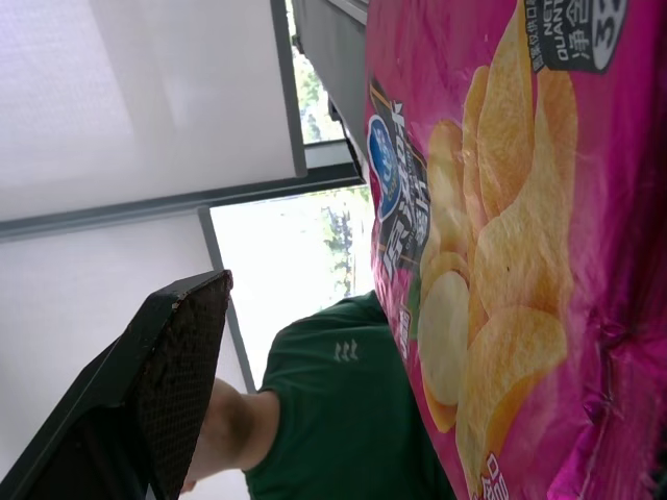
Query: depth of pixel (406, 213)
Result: 157 millimetres
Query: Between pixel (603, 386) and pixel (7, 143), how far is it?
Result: 1064 millimetres
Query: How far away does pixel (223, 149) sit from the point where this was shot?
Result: 881 millimetres
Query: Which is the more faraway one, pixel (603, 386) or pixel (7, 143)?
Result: pixel (7, 143)
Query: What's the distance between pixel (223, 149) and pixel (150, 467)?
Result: 879 millimetres
